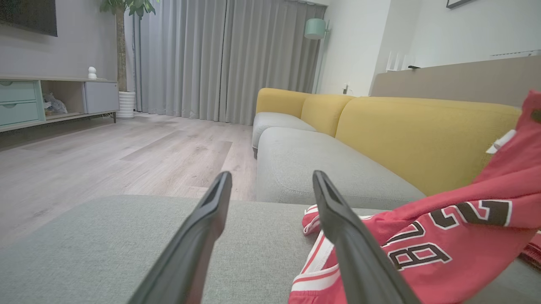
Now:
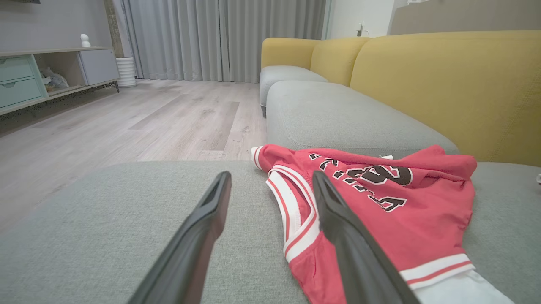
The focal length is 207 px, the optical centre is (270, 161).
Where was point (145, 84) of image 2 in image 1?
[142, 117]
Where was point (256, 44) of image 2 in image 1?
[253, 91]
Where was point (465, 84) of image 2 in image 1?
[432, 144]
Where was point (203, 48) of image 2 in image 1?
[204, 90]
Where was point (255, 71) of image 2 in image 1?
[249, 115]
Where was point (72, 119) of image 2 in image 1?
[64, 144]
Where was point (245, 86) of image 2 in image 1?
[239, 128]
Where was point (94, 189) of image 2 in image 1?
[91, 218]
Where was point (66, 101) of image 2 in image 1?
[61, 125]
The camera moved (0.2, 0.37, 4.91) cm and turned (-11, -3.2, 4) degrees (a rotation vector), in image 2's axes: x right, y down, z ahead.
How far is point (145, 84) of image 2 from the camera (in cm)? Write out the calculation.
Match in image 1: (142, 117)
Lens distortion: small
Corrected for the turn = (142, 117) rotated by (11, 3.2, -4) degrees = (147, 85)
Parallax in x = 147 - 145 = 2 px, too small to triangulate
Depth by eye ≈ 289.2 cm
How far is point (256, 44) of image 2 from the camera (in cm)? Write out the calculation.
Match in image 1: (253, 91)
Lens distortion: small
Corrected for the turn = (253, 91) rotated by (11, 3.2, -4) degrees = (257, 45)
Parallax in x = 257 - 256 = 1 px, too small to triangulate
Depth by eye ≈ 318.8 cm
